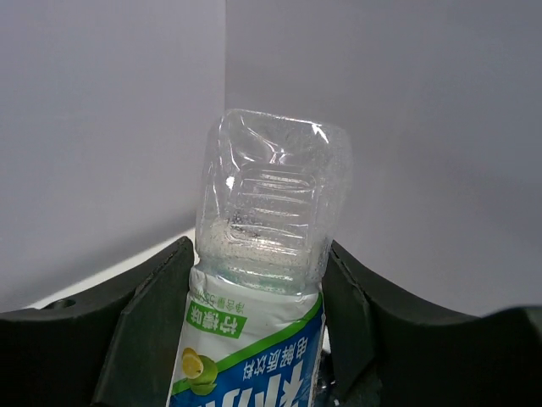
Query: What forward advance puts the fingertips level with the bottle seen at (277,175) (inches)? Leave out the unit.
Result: 1.0
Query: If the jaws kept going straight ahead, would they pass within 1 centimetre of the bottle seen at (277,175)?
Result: No.
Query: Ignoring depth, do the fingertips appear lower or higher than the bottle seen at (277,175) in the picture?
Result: Lower.
